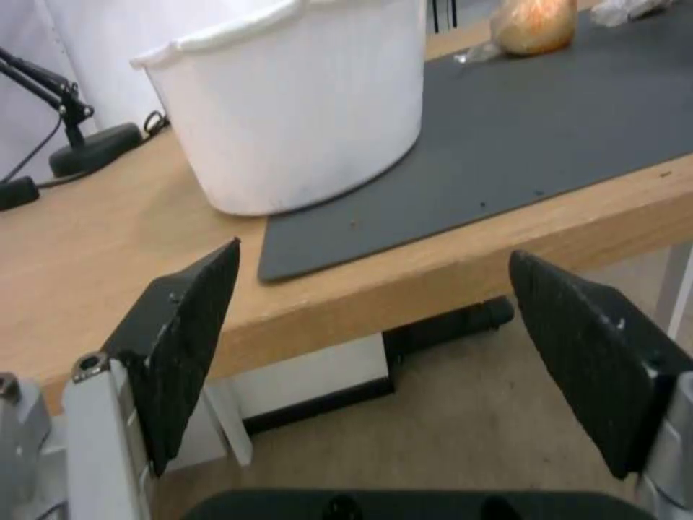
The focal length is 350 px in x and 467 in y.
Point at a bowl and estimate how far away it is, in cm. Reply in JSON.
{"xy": [295, 102], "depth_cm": 20.6}
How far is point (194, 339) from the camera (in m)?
0.096
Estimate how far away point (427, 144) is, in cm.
27.7
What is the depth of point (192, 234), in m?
0.271
